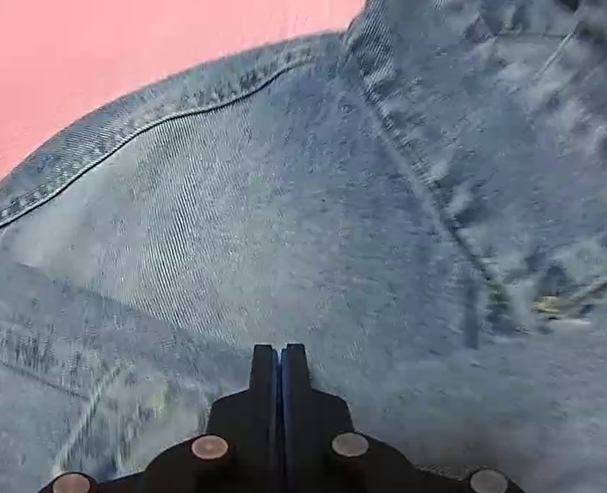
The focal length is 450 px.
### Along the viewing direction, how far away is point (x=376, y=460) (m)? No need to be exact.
Approximately 0.07 metres.

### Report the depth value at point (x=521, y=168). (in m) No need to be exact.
Approximately 0.14 metres.

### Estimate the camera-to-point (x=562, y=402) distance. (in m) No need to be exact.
Approximately 0.12 metres.

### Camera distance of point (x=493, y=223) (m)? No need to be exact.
Approximately 0.14 metres.

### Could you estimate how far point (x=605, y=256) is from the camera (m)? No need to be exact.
Approximately 0.13 metres.

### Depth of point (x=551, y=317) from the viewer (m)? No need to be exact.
Approximately 0.13 metres.

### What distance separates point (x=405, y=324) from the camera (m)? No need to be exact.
Approximately 0.13 metres.

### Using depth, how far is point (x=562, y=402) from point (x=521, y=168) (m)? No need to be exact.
Approximately 0.08 metres.

